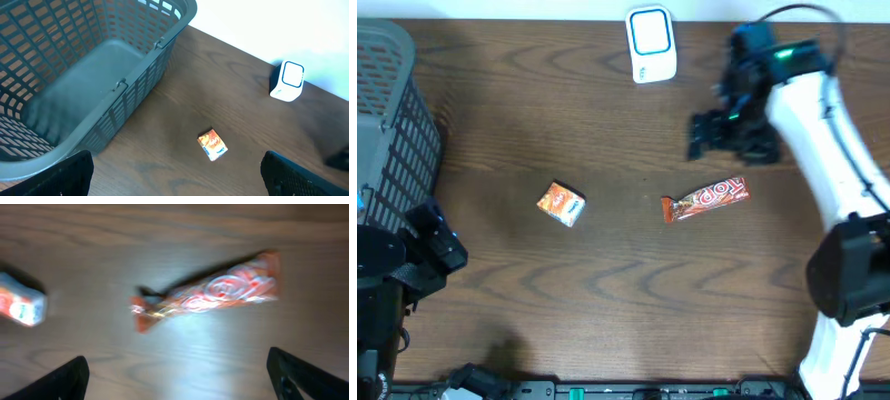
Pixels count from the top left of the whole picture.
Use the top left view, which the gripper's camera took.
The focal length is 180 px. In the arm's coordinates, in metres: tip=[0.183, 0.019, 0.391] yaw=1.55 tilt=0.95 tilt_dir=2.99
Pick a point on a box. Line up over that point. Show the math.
Box: pixel (212, 144)
Spot straight below the gripper: (145, 182)
Error right in the image ≈ 0.172 m
Error up in the image ≈ 0.098 m
Image right, in the arm's axes = (cos(yaw), sin(yaw)) = (cos(1.55), sin(1.55)) = (0.021, 1.000)
Image up, in the arm's axes = (-sin(yaw), cos(yaw)) = (-1.000, 0.021)
Move = error right × image right + error up × image up = 0.172 × (0.021, 1.000) + 0.098 × (-1.000, 0.021) = (-0.094, 0.174) m
New position = tip + move = (0.183, 0.019) + (-0.094, 0.174) = (0.089, 0.193) m
Distance to move = √((-0.094)² + 0.174²) = 0.198 m
Already lined up (within 0.02 m)? 0.198 ≥ 0.02, so no
